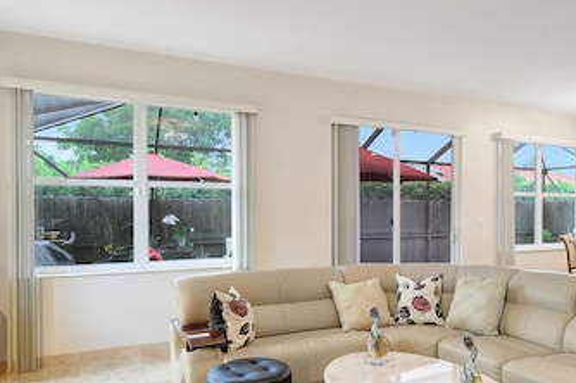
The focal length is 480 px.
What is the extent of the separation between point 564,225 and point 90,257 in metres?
6.61

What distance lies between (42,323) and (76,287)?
380 millimetres

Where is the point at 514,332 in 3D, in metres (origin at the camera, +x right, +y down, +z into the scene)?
(1.68, 1.04, 3.29)

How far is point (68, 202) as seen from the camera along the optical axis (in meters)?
4.86

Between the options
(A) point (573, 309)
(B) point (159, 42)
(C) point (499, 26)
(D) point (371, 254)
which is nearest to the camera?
(A) point (573, 309)

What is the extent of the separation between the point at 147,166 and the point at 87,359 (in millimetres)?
1809

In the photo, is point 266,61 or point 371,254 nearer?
point 266,61

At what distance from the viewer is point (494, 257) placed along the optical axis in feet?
20.7

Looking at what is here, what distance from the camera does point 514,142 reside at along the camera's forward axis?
21.3 ft

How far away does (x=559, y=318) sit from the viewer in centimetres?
304

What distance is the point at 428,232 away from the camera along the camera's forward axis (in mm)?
6277

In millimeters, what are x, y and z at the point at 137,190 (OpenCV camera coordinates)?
(-1369, 5, 4993)

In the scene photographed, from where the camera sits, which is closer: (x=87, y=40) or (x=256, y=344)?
(x=256, y=344)

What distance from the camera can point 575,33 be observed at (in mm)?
3672

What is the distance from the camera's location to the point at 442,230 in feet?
20.6

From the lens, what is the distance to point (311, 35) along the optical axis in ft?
13.8

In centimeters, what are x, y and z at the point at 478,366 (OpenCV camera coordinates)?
(124, 114, 293)

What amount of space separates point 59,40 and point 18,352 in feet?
8.72

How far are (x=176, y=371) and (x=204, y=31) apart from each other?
270 cm

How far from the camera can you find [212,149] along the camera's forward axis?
5.27 meters

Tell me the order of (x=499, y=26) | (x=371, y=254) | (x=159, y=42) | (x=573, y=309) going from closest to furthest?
(x=573, y=309) → (x=499, y=26) → (x=159, y=42) → (x=371, y=254)

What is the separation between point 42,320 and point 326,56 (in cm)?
344

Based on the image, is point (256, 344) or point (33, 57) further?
point (33, 57)
